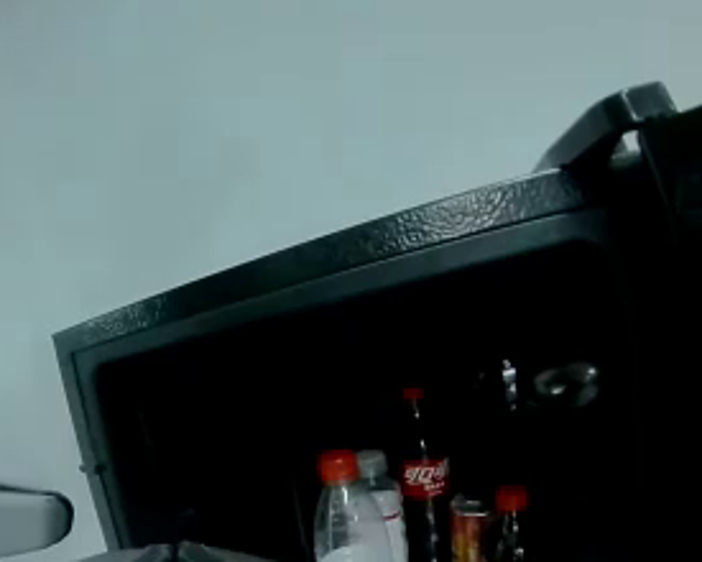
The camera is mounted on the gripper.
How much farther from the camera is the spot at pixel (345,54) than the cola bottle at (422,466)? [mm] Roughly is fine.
179 millimetres
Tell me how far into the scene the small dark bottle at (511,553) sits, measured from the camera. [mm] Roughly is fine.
313 millimetres
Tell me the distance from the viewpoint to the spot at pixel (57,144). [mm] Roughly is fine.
688 millimetres
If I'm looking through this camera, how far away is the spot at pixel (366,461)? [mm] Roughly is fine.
412 millimetres
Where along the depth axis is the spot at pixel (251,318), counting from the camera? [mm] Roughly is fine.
212 millimetres
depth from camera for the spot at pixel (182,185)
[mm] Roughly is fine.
648 millimetres
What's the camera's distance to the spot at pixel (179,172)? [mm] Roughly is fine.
650 millimetres
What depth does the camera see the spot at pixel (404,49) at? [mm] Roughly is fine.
613 millimetres
